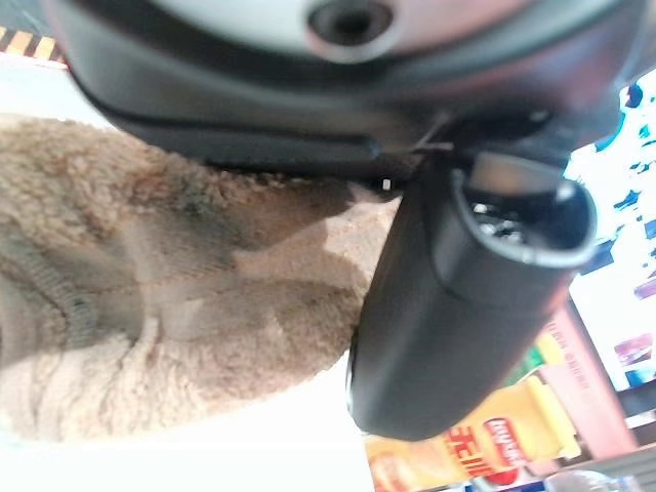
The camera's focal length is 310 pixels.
Distance of pixel (x=452, y=260) from the lens? Use centimeters. Return JSON.
Answer:
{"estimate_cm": 5.8}
Give the depth of pixel (x=64, y=138) relative to the camera. Use centimeters. Return JSON.
Answer:
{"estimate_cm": 8.8}
Taking pixel (x=494, y=320) as the closer one, how much farther is pixel (x=116, y=134)? Use centimeters. Return JSON.
Answer:
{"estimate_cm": 2.3}
What is the distance between the camera and pixel (x=596, y=136)? Use centimeters. Return JSON.
Answer:
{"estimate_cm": 6.0}
how far away is pixel (x=381, y=296) from the camera in this shot
Use centimeters. Return JSON.
Answer:
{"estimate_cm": 8.0}
Distance of pixel (x=153, y=405) from the lens? Use centimeters. Return JSON.
Answer:
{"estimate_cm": 9.4}
What's the as-the-crow-flies distance from pixel (x=64, y=138) to pixel (x=596, y=136)? Use centimeters. Return JSON.
Answer:
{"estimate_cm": 13.2}
